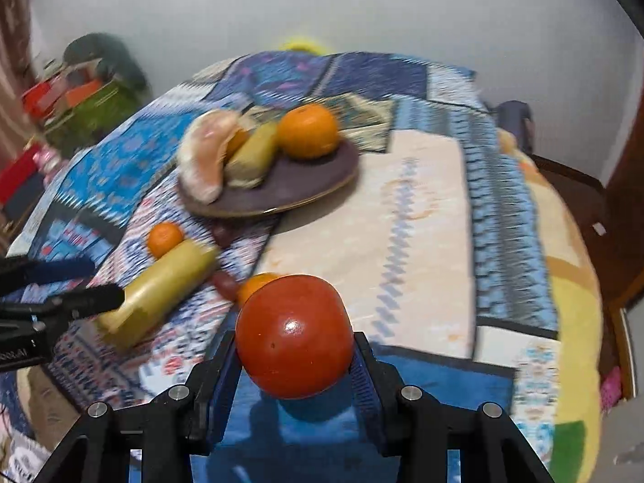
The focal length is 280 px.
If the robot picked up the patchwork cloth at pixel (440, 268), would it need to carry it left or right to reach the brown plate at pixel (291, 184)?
Left.
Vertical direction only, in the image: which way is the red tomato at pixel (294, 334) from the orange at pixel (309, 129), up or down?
Down.
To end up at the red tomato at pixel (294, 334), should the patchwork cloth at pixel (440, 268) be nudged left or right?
Left.
